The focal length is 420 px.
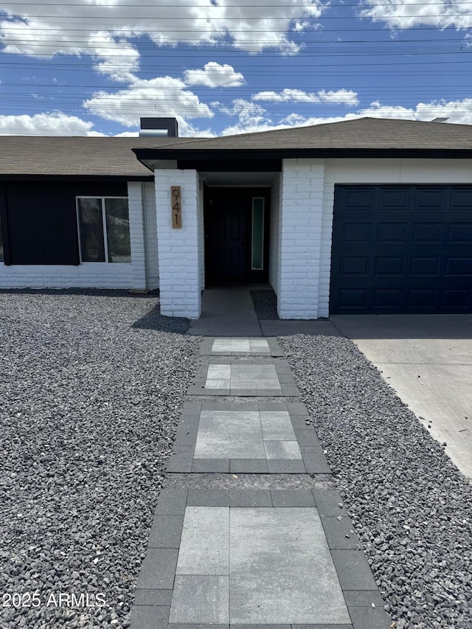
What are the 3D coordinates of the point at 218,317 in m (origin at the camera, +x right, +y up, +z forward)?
(-0.31, -0.05, 7.59)

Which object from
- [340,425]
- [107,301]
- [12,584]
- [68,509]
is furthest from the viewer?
[107,301]

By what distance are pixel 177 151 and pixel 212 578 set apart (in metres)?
6.10

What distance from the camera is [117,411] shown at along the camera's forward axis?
375 cm

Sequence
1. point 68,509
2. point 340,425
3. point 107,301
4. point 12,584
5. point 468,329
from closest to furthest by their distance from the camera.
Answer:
point 12,584
point 68,509
point 340,425
point 468,329
point 107,301

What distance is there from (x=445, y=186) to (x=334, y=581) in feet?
23.2

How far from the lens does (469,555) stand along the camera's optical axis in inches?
85.3

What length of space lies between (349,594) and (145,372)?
321cm

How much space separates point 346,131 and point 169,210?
3.75 metres

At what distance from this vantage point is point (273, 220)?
10.2 m

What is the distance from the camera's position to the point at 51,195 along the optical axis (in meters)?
10.1

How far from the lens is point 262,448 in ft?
10.7

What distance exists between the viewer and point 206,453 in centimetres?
319

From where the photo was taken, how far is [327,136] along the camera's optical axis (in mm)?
7586

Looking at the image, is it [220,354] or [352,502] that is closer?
[352,502]

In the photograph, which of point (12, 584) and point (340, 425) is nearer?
point (12, 584)

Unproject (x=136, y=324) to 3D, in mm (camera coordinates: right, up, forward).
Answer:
(-1625, -157, 6887)

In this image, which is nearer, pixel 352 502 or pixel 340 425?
pixel 352 502

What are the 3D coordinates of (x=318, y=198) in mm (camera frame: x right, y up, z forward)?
(1379, 1925, 6988)

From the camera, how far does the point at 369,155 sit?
6.69m

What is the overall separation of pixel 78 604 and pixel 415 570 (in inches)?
62.4

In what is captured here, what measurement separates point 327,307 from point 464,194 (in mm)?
3056

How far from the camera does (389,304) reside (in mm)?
7688
